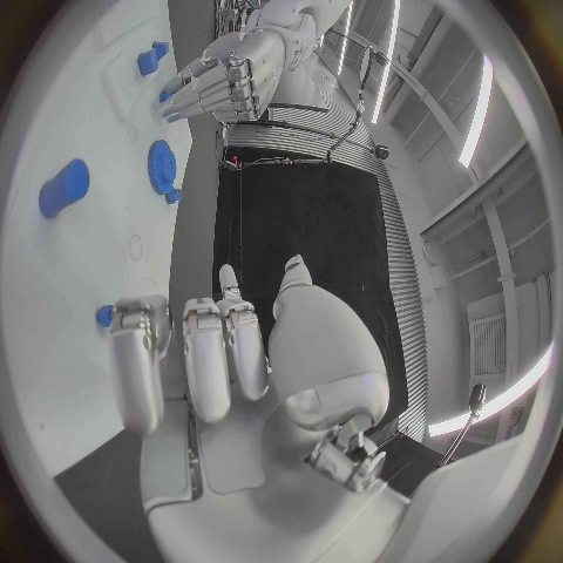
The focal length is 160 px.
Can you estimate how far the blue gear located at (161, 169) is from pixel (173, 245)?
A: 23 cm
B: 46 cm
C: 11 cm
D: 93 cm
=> C
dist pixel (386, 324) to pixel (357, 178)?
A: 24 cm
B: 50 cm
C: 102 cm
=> C
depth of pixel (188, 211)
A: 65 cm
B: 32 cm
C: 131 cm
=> B
